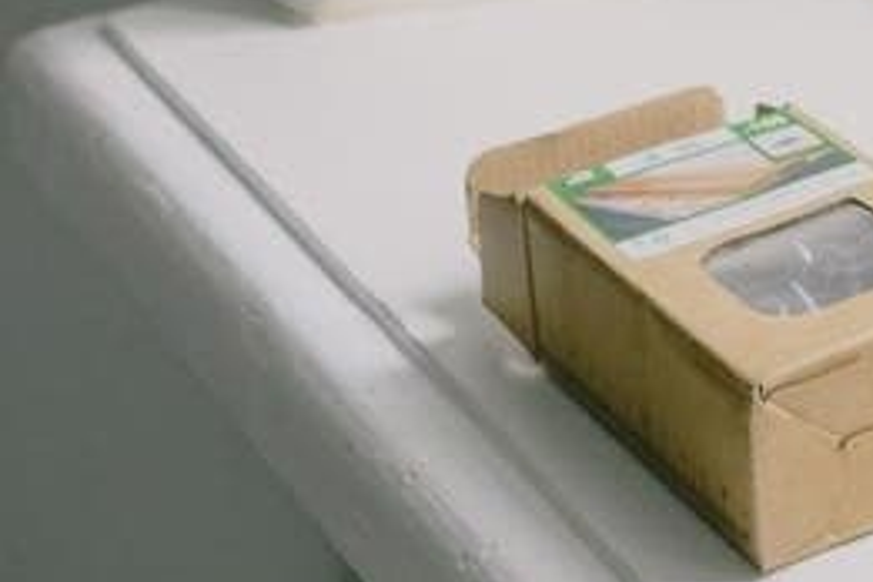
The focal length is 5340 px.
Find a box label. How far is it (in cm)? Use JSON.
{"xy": [710, 182], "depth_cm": 140.8}
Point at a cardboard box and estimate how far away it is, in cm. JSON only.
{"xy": [764, 316], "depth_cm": 133.3}
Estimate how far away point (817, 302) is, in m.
1.34
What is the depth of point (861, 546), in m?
1.33
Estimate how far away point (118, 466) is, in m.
1.83
